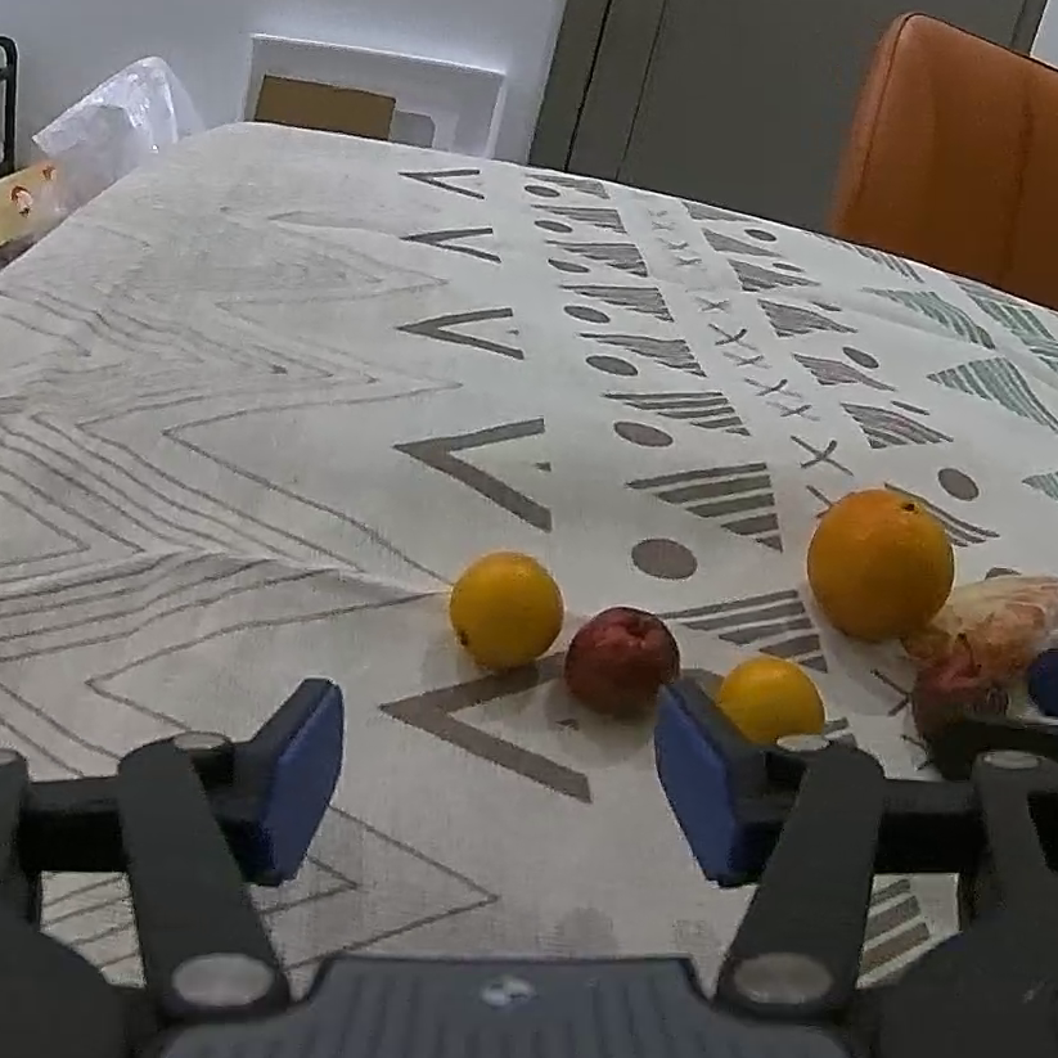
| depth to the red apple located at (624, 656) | 20 cm |
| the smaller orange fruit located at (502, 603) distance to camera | 20 cm |
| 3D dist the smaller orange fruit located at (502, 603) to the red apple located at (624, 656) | 3 cm |
